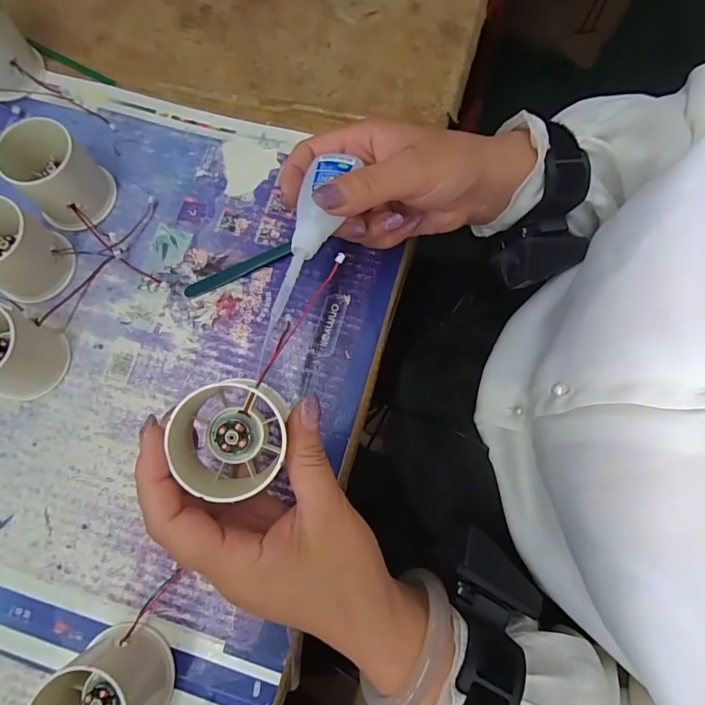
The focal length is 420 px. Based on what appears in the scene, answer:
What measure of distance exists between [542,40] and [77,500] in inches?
58.66

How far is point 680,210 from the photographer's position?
20.1 cm

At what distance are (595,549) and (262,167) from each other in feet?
1.056

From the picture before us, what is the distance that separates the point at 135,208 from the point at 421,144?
0.707 feet

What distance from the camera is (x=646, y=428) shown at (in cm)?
19.6

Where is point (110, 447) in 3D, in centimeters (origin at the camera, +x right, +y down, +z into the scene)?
(-16.0, 6.3, 27.1)

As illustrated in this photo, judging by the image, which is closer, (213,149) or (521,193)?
(521,193)

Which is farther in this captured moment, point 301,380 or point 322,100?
point 322,100

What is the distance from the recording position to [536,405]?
10.18 inches

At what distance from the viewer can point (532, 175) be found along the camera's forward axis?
0.268 m

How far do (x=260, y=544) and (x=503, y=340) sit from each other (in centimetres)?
24.0

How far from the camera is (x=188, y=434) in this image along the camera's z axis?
0.205 m

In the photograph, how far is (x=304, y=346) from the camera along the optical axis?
11.44 inches

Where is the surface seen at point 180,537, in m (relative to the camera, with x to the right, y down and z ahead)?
(-0.070, 0.075, 0.165)

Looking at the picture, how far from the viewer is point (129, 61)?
0.350 meters

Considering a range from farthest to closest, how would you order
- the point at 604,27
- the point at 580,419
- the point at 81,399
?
the point at 604,27
the point at 81,399
the point at 580,419

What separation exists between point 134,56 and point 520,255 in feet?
1.139

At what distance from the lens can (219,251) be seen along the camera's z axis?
31.0 cm

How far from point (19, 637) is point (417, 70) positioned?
48.3 centimetres

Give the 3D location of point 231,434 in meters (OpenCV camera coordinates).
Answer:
(-0.057, 0.039, 0.194)

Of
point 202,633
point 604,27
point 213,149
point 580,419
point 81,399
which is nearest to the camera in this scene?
point 580,419

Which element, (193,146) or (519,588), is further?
(193,146)

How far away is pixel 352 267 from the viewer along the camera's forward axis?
30.7cm
